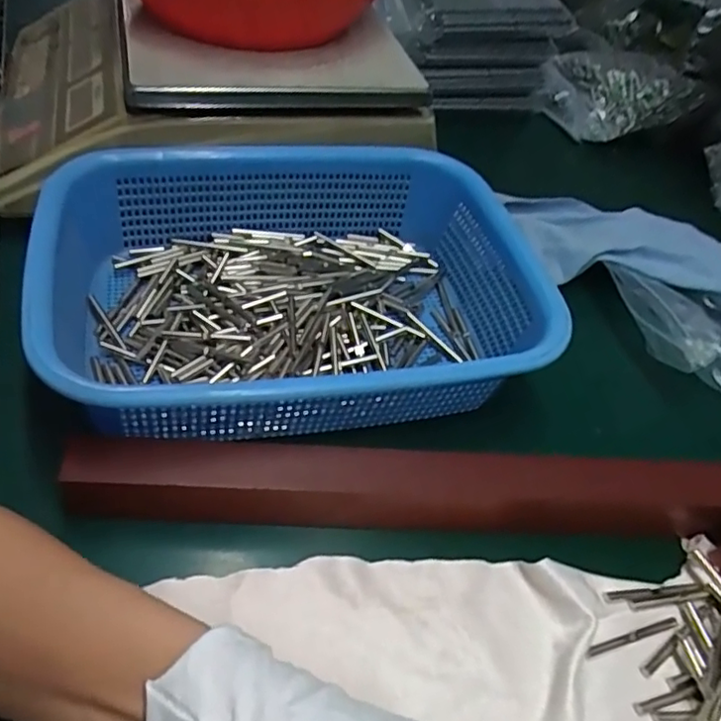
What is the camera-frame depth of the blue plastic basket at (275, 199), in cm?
36.1
